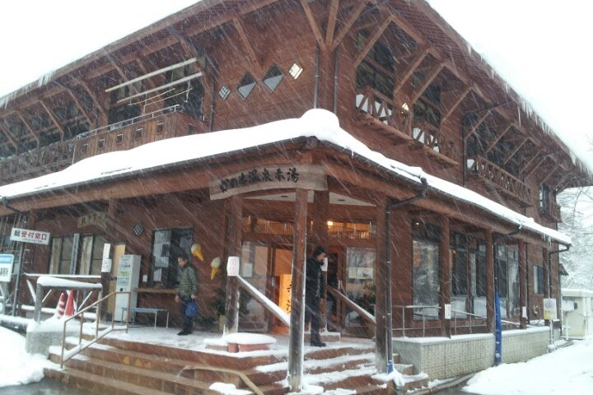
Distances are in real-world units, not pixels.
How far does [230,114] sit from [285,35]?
7.25 ft

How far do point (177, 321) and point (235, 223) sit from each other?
4.92 metres

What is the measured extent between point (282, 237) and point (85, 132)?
739cm

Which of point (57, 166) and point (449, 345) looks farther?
point (57, 166)

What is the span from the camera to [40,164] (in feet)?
55.5

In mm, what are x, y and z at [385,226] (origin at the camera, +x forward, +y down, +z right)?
(9000, 507, 1550)

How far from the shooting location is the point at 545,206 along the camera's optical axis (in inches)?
899

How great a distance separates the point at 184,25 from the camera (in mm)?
11766

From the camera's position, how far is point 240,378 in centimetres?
668

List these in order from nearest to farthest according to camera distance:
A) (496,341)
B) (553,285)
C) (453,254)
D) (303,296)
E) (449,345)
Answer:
(303,296), (449,345), (496,341), (453,254), (553,285)

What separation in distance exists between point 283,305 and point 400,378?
14.4 ft

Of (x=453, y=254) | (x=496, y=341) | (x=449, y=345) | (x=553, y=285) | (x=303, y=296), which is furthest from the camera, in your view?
(x=553, y=285)

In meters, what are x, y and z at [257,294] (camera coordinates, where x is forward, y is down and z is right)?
(7.77, 1.45, -0.59)

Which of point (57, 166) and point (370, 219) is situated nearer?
point (370, 219)

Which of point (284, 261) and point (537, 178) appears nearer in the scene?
point (284, 261)

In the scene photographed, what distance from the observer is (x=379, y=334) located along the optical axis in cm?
868

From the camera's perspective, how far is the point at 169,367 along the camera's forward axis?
25.2 ft

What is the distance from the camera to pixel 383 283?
348 inches

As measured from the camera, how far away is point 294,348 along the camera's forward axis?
703 cm

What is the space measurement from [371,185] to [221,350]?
11.5 feet

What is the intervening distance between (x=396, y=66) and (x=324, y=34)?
3.14m

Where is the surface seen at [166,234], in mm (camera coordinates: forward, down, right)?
(12859, 928, -3214)

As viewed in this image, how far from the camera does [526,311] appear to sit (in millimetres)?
15391
